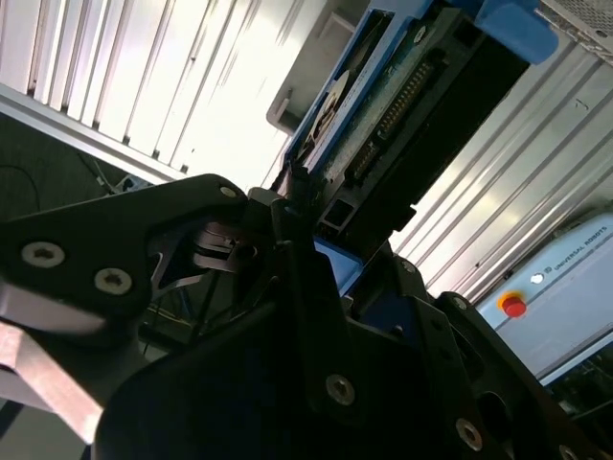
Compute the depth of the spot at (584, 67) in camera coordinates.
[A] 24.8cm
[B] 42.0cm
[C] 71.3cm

[B]

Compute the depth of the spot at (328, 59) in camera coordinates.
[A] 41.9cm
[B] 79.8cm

[A]

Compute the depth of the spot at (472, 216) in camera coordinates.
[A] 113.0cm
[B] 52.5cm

[B]

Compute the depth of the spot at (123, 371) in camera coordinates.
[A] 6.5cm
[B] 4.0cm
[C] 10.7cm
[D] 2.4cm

[A]

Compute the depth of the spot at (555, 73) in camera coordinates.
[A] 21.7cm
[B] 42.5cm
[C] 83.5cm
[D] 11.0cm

[B]

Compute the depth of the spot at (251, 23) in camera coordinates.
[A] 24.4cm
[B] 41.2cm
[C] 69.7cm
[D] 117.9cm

[B]

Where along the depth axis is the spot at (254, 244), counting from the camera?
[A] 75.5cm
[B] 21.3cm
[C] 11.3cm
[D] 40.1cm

[C]

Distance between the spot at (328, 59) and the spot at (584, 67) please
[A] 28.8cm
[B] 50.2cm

[A]

